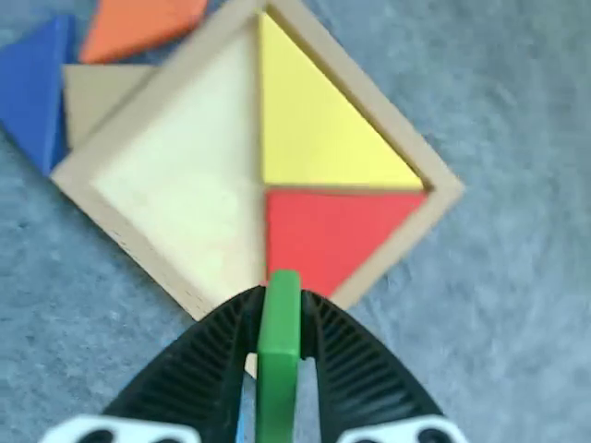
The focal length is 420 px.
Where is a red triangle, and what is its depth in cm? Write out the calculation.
Pixel: (323, 232)
Edges: (344, 281), (345, 191)
Span in the image = √((345 − 344)² + (281 − 191)²) = 90 px
Real span ≈ 3.8 cm
Depth = focal length × real span / span in the image = 420 × 3.8 / 90 = 17.7 cm
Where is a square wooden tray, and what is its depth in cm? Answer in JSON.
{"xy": [185, 185], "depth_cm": 17.0}
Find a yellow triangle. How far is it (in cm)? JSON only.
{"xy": [314, 130], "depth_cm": 17.1}
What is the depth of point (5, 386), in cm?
16.9
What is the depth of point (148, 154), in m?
0.166
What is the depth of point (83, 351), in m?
0.172
